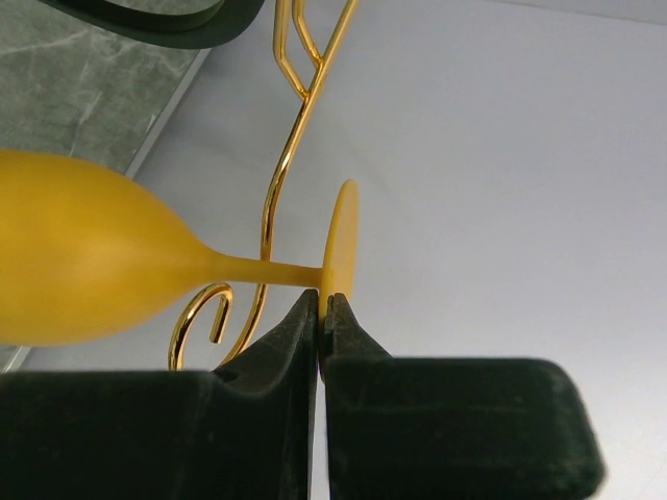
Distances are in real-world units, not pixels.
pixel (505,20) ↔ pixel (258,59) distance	26 centimeters
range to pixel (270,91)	43 centimeters
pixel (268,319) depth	36 centimeters
